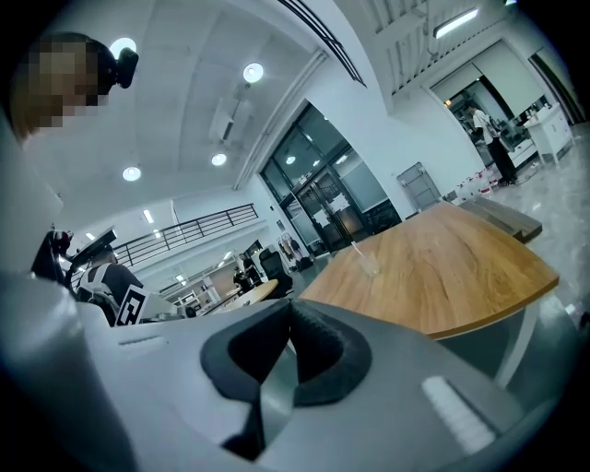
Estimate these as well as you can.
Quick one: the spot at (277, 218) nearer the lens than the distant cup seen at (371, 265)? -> no
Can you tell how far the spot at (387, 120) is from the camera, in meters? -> 2.135
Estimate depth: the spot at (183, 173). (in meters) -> 4.218
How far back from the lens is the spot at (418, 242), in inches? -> 19.7
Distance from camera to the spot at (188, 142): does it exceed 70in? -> yes
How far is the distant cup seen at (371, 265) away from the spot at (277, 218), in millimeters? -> 4885
